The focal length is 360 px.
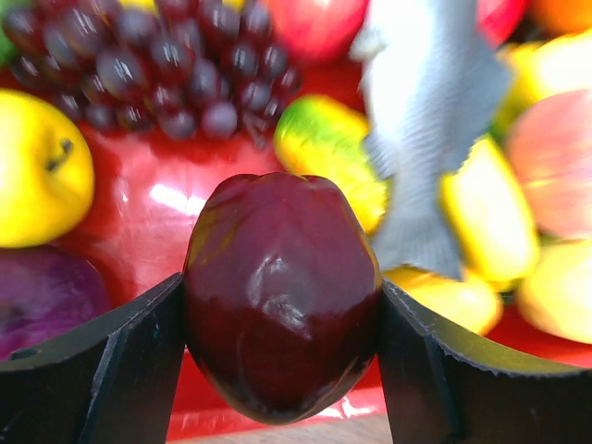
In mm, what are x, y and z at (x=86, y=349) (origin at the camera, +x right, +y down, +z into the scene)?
(-45, 26, 74)

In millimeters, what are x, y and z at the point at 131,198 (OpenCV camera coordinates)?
(-111, -17, 235)

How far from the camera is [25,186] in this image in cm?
16.7

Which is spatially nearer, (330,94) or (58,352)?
(58,352)

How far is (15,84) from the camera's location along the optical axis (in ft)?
0.663

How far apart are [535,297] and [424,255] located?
0.083 meters

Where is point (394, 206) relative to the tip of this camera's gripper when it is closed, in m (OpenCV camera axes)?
(0.057, -0.034, 0.043)

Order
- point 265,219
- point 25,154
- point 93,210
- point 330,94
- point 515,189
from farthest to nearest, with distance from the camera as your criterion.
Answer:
point 330,94 → point 93,210 → point 515,189 → point 25,154 → point 265,219

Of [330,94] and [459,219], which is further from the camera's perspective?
[330,94]

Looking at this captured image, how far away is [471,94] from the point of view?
187mm

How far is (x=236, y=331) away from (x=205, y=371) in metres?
0.024

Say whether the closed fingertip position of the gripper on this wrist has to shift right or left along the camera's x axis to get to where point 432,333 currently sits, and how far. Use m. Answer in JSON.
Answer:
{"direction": "right", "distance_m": 0.040}

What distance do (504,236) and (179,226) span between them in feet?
0.640

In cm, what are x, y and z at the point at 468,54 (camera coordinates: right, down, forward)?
(8.6, -8.8, 18.4)

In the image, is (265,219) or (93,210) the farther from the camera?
(93,210)

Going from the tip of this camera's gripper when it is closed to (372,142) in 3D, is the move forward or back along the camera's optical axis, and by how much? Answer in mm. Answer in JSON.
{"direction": "forward", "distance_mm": 49}

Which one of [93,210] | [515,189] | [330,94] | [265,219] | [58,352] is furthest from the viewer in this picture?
[330,94]

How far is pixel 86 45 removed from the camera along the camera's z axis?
0.524ft

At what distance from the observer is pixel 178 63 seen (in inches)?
6.47

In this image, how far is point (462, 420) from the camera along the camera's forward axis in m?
0.067

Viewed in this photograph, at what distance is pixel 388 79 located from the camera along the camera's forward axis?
0.622ft

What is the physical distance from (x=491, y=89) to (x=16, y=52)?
0.252m

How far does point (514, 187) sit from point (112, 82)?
205mm

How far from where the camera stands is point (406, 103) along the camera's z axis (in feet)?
0.616

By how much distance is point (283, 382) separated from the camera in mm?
98

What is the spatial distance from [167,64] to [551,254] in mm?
232

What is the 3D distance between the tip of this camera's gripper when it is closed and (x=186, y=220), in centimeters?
11.8
